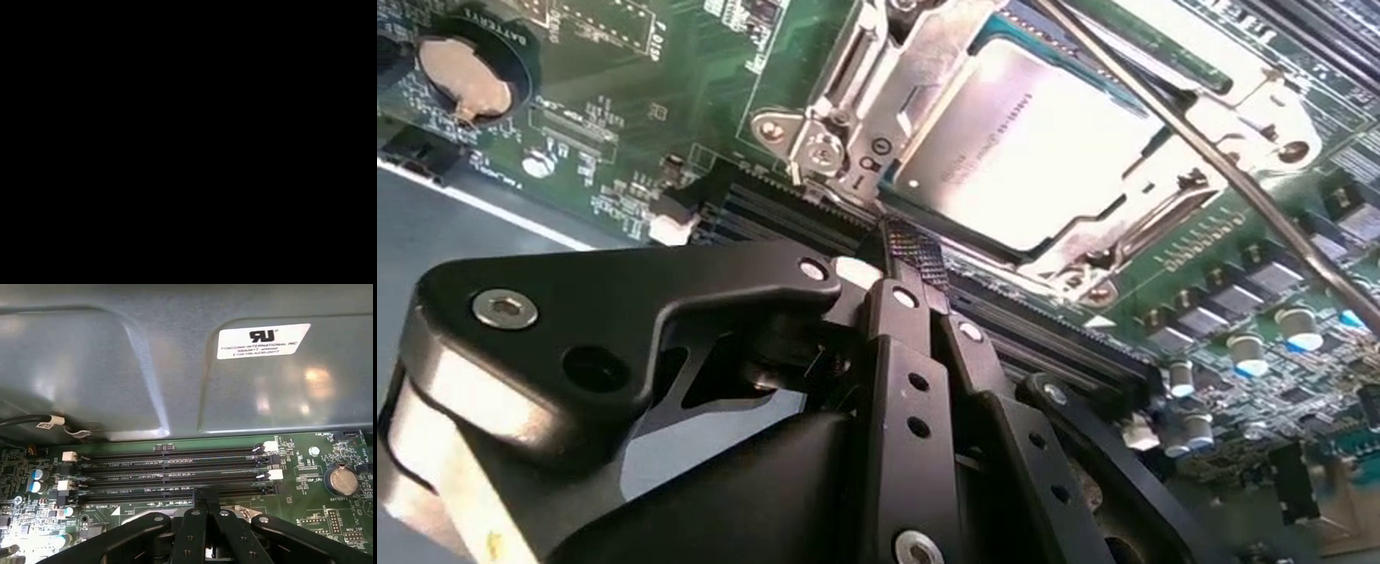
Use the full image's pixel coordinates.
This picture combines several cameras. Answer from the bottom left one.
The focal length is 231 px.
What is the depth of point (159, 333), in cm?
7.5
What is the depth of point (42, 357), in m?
0.088
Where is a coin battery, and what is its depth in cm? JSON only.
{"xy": [341, 480], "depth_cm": 16.7}
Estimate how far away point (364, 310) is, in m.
0.070
